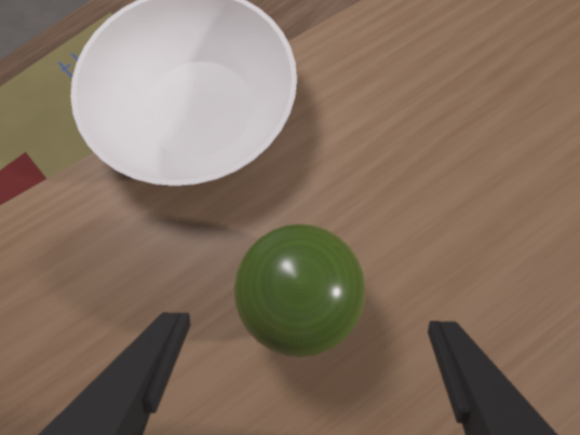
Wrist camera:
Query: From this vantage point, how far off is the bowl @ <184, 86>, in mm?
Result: 290mm.
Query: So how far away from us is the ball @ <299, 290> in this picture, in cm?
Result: 19.0cm.
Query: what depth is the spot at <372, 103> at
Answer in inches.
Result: 11.3in.
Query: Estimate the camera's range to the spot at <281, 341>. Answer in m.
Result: 0.198m.
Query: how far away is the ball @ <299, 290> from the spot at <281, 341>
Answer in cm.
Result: 2.7cm.
